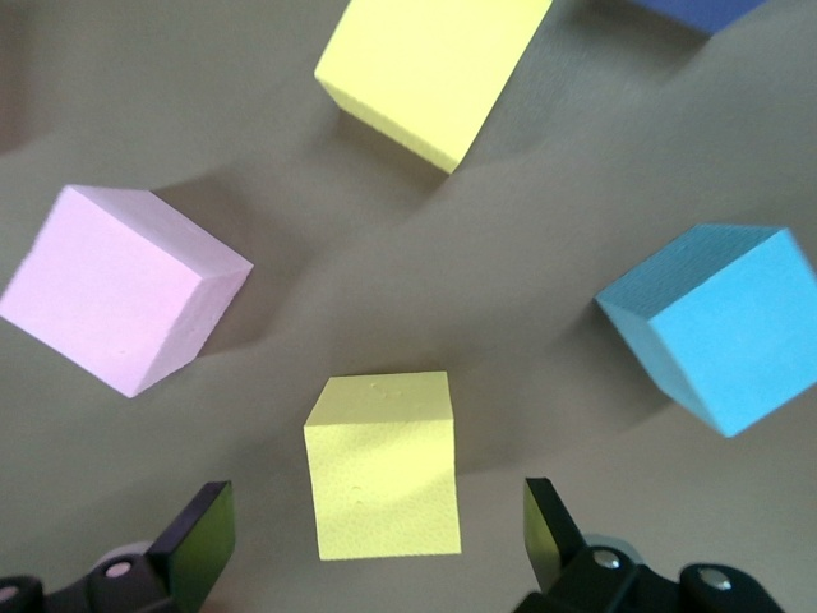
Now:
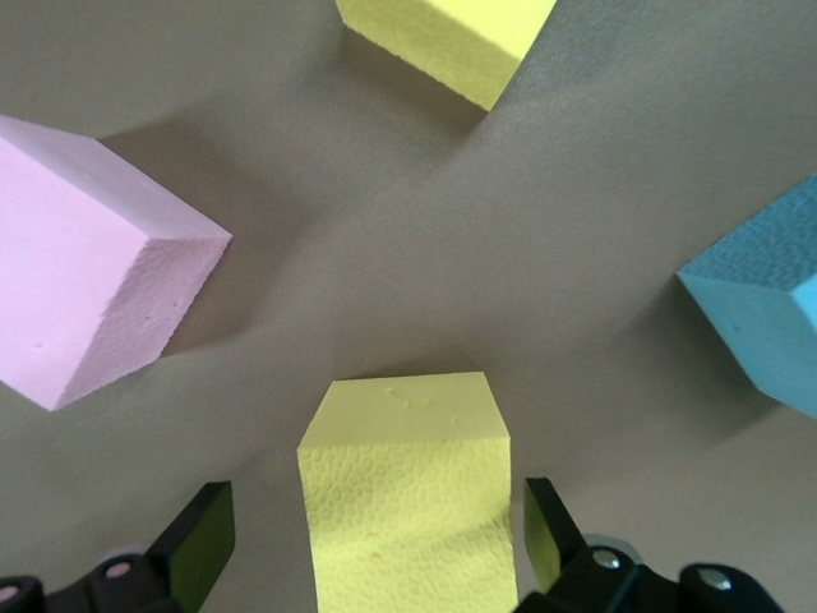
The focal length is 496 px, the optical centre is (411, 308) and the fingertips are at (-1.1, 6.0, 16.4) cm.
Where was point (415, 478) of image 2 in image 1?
[386, 447]
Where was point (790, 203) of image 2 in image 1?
[676, 247]
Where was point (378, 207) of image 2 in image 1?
[365, 245]
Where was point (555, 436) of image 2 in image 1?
[501, 421]
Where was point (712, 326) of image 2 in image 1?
[623, 339]
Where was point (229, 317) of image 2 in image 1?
[250, 327]
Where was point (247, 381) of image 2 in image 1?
[263, 376]
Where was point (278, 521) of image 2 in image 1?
[287, 485]
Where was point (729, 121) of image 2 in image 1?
[633, 183]
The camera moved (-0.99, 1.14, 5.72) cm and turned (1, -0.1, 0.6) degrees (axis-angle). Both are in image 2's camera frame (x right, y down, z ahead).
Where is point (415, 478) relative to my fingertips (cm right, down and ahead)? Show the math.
Same point in image 1: (386, 447)
Lens distortion: small
With the camera's turn undone = (386, 447) rotated by (-1, 0.1, -0.6) degrees = (388, 457)
Shift in x = 388 - 415 = -27 px
Pixels from centre = 388 - 411 = -23 px
Depth = (focal length · move right - pixels from centre · move ahead) / shift = (496 · (-0.99) - (-23) · 5.72) / (-27) = (-491.04 - (-131.56)) / (-27) = -359.48 / (-27) = 13.3 cm
Right of the camera = (x - centre x) · depth / focal length = (415 - 411) · 13.3 / 496 = 0.1 cm
Down from the camera = (y - centre y) · depth / focal length = (478 - 308) · 13.3 / 496 = 4.6 cm
From the fingertips = (right, down, depth) - fingertips = (0.1, 4.6, 13.3) - (-1.1, 6.0, 16.4) = (1.2, -1.4, -3.1) cm
Would the fingertips close on that exact spot? maybe
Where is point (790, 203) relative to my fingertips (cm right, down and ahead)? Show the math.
Same point in image 1: (676, 247)
Lens distortion: small
With the camera's turn undone = (676, 247) rotated by (-1, 0.1, -0.6) degrees = (676, 253)
Shift in x = 676 - 790 = -114 px
Pixels from centre = 676 - 411 = 265 px
Depth = (focal length · move right - pixels from centre · move ahead) / shift = (496 · (-0.99) - 265 · 5.72) / (-114) = (-491.04 - 1515.8) / (-114) = -2006.84 / (-114) = 17.6 cm
Right of the camera ≈ 13.7 cm
Down from the camera ≈ -3.8 cm
From the fingertips = (right, down, depth) - fingertips = (13.7, -3.8, 17.6) - (-1.1, 6.0, 16.4) = (14.8, -9.8, 1.2) cm
Would the fingertips close on that exact spot? no
